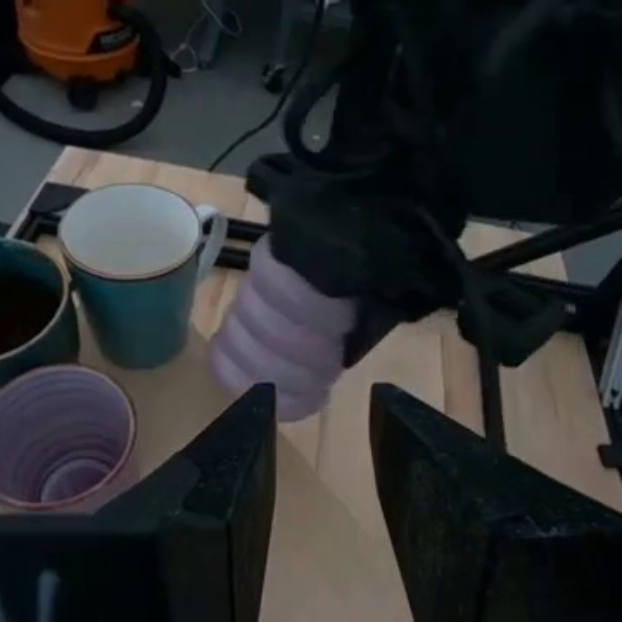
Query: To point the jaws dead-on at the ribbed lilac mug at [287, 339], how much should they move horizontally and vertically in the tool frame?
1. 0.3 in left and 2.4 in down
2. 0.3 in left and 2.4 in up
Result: 1
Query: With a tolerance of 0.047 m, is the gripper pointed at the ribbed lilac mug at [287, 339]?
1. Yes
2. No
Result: 2
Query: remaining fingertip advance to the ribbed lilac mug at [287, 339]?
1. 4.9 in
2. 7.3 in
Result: 2
